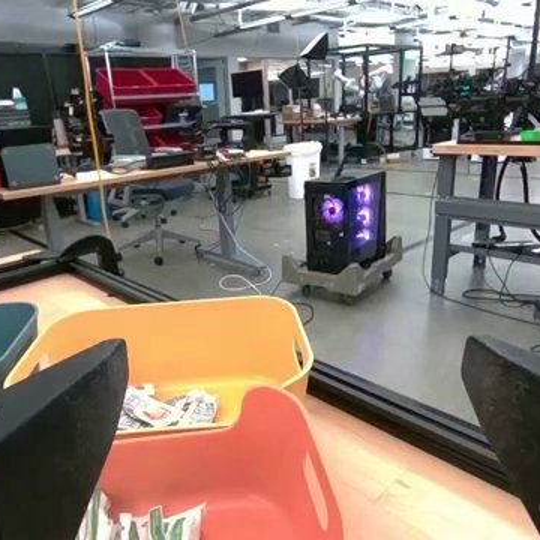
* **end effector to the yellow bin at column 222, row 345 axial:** 29.6cm.
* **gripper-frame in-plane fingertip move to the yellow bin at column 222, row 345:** 3.1cm to the left, 16.3cm down.
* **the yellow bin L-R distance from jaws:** 3.1cm to the left.
